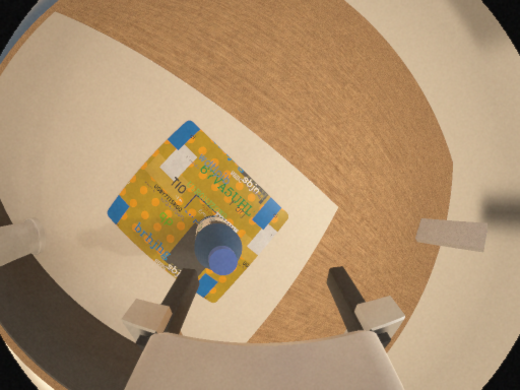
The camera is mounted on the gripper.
What lateral correction lines the TCP up with the bottle? Give it in inches. Tell me briefly.
Answer:
2.2 inches left, approximately.
right shift needed to reach the surface at [115, 218]? Reply YES or NO.
Answer:
NO
Exercise: find the lateral displacement from the fingertips to the surface at [266, 219]. Give it in inches. Tell me briefly.
Answer:
Best guess: 0.4 inches right.
